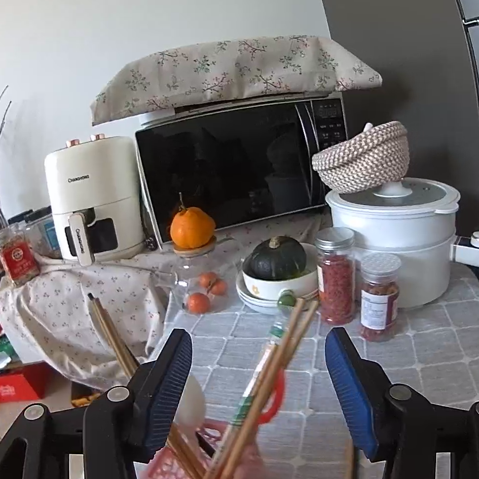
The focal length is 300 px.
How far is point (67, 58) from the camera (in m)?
0.65
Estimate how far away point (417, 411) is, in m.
0.07
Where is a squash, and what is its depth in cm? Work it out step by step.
Location: (278, 258)
Endpoints: (247, 258), (307, 258)
Apparent size = 307 - 247 = 60 px
Real size ≈ 10.4 cm
Depth = focal length * real size / apparent size = 300 * 10.4 / 60 = 52.0 cm
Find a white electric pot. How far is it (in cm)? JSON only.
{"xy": [407, 218], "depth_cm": 38.5}
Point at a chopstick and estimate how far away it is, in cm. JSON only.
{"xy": [193, 467], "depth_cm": 20.5}
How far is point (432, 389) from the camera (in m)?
0.31
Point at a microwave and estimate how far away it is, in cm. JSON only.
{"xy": [237, 160], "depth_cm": 59.8}
